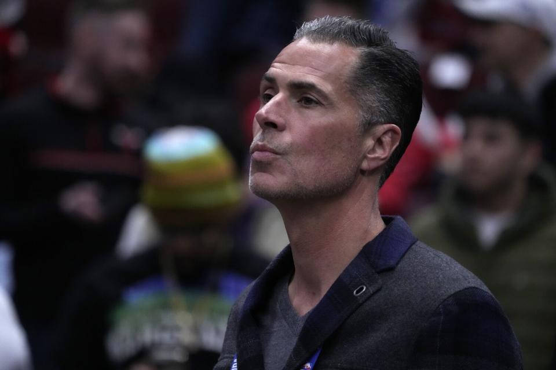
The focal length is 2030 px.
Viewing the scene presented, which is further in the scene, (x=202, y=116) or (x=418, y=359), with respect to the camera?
(x=202, y=116)

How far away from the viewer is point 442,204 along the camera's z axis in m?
10.9

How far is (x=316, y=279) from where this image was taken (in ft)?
17.0

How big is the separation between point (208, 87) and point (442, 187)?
5180mm

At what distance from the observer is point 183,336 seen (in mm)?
8672

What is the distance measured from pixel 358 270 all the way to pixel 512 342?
1.40 feet

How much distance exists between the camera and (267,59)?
635 inches

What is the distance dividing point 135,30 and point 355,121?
8.03 meters

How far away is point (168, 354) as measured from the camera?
8500 millimetres

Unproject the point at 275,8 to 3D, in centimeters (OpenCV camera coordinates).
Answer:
(-2, -145, 1669)

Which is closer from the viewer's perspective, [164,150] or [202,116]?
[164,150]

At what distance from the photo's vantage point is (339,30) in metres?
5.24

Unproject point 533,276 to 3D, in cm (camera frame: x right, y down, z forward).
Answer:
(125, 45, 994)

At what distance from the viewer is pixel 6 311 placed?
7977 mm

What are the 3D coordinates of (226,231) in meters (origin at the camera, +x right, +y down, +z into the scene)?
(-0.26, 0.23, 10.06)

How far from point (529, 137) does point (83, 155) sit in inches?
108

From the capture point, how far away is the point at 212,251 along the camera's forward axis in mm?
9156

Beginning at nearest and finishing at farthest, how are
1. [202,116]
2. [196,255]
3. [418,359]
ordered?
[418,359] → [196,255] → [202,116]

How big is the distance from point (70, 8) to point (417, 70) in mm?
10749

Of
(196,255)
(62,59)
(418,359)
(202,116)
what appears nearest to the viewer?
(418,359)

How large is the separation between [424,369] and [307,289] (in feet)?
2.45

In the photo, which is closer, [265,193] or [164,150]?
[265,193]

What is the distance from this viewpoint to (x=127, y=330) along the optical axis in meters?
8.84
